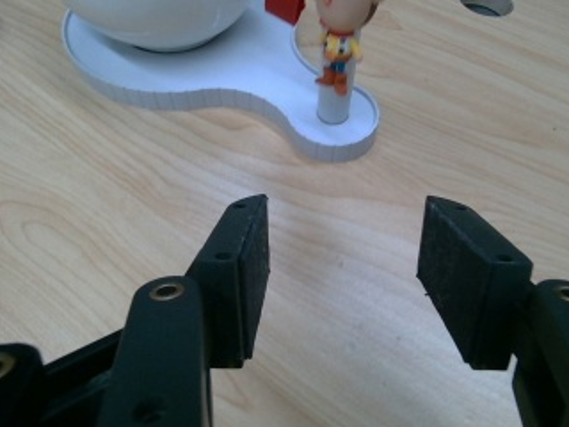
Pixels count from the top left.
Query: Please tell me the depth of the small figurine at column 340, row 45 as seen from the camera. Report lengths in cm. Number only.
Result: 19.3
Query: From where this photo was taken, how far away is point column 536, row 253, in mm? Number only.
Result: 202
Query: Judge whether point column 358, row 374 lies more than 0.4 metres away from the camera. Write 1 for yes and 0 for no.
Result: 0
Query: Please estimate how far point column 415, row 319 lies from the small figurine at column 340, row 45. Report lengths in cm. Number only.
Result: 14.1
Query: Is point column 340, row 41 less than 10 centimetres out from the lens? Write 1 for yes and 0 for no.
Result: 0
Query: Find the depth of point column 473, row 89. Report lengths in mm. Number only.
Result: 273
